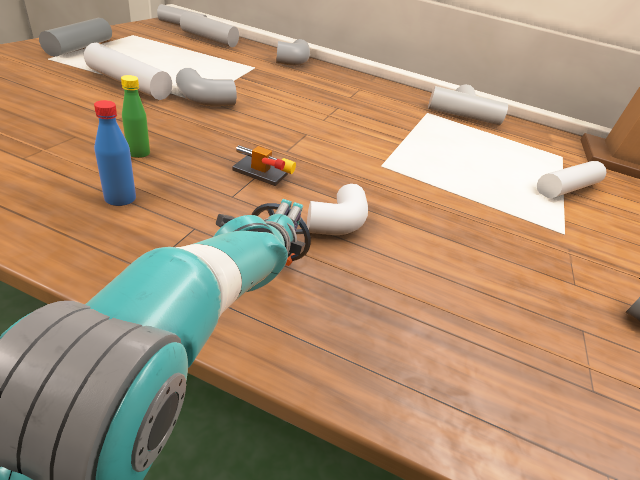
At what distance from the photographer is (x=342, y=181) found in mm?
1051

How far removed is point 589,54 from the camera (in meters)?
1.730

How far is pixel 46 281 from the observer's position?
2.130ft

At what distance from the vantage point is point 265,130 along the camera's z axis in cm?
121.0

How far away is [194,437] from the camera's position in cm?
122.3

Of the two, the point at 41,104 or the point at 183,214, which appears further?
the point at 41,104

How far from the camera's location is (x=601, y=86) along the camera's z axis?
69.84 inches

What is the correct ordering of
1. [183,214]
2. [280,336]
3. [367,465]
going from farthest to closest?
[367,465] > [183,214] > [280,336]

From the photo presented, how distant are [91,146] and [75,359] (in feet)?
3.104

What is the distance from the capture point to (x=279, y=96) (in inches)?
56.84

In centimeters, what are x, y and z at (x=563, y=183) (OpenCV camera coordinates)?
(67.3, -15.6, 112.7)

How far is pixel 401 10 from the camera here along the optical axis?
6.243ft

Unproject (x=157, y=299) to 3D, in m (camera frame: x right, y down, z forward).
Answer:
(-0.097, 0.036, 0.244)

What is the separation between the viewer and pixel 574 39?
5.649 feet

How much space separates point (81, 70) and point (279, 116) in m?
0.668

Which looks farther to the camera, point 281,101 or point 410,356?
point 281,101

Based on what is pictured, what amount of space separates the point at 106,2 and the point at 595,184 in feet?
9.066

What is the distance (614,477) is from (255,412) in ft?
3.287

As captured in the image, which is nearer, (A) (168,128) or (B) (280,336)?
(B) (280,336)

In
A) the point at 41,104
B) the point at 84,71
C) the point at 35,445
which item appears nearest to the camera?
the point at 35,445

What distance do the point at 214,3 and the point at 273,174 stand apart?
1729 mm

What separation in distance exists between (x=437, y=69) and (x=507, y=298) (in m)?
1.523

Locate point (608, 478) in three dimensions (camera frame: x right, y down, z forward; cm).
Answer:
(38.9, 32.2, 55.0)
